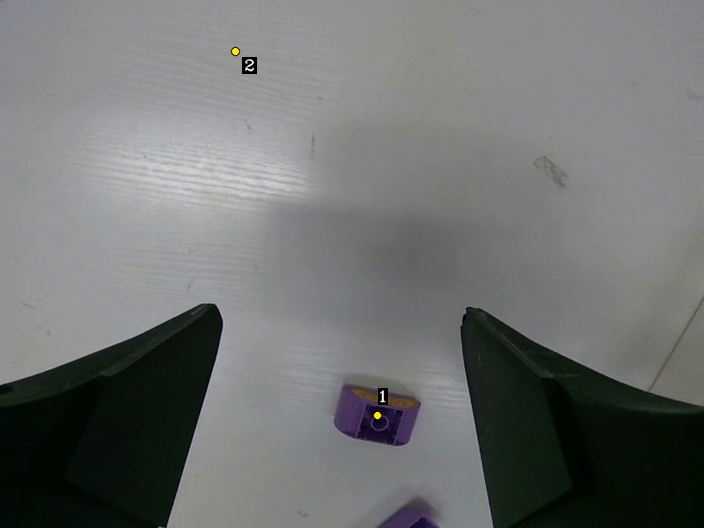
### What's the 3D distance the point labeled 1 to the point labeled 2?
273 millimetres

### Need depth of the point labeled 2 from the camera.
284 millimetres

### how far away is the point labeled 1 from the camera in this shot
321 millimetres

